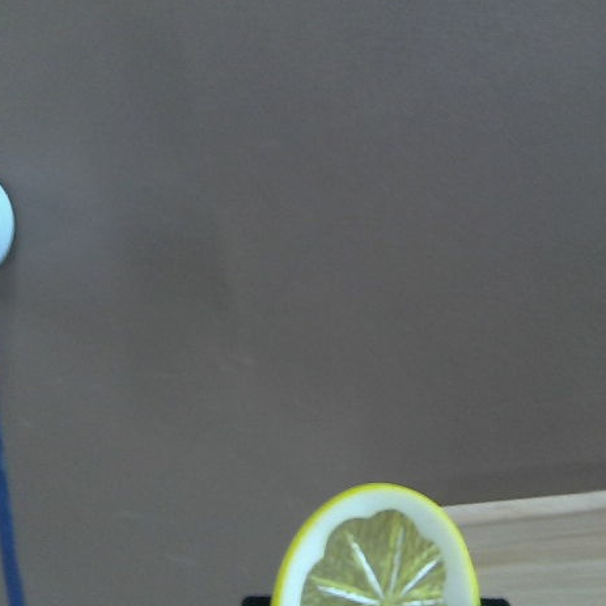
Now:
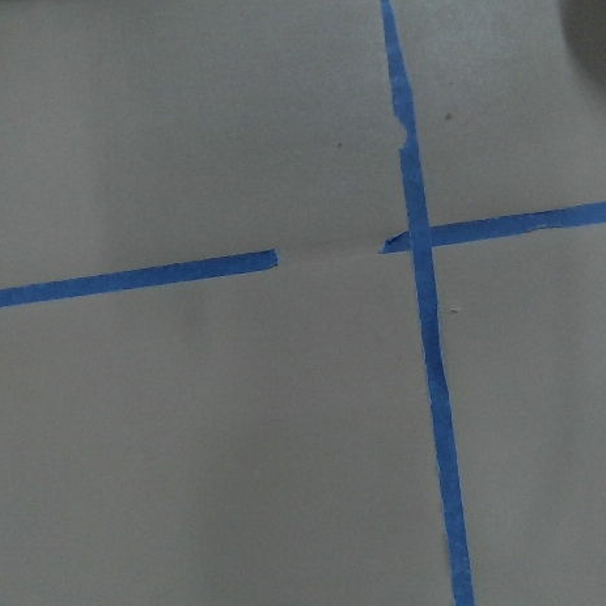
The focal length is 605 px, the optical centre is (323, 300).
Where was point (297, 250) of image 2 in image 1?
out of view
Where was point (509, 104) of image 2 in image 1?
out of view
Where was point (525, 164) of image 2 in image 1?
out of view
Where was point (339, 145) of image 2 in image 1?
out of view
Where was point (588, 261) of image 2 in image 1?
out of view
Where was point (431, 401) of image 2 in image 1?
out of view
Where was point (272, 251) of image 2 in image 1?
out of view
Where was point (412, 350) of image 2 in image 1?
out of view
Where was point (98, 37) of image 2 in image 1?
out of view
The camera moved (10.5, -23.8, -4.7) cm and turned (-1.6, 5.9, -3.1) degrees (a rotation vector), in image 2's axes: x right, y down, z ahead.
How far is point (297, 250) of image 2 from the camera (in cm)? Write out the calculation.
Same point in image 1: out of view, so can't triangulate
Depth ≈ 30.5 cm
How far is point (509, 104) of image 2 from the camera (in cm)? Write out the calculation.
Same point in image 1: out of view, so can't triangulate
Depth ≈ 29.3 cm
